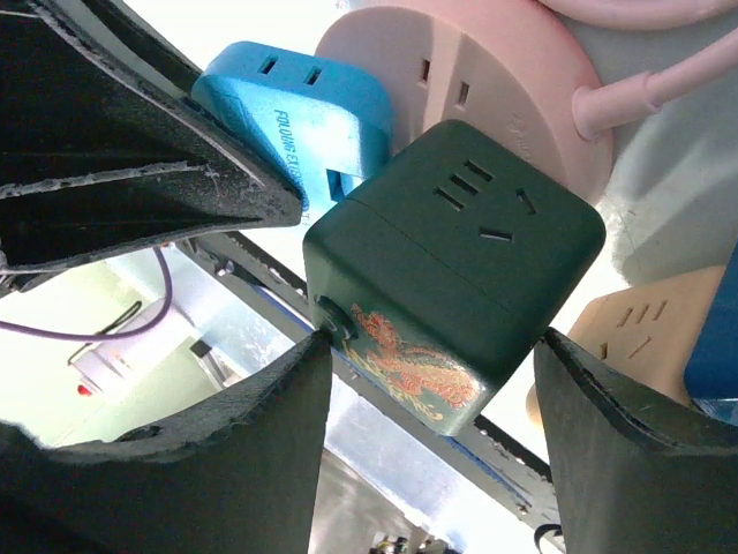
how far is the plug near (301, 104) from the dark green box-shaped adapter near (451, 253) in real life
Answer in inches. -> About 2.5 inches.
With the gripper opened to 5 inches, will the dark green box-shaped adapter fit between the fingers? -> Yes.
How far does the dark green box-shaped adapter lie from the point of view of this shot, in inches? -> About 4.7 inches.
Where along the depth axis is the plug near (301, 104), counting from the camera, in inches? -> About 5.5 inches.
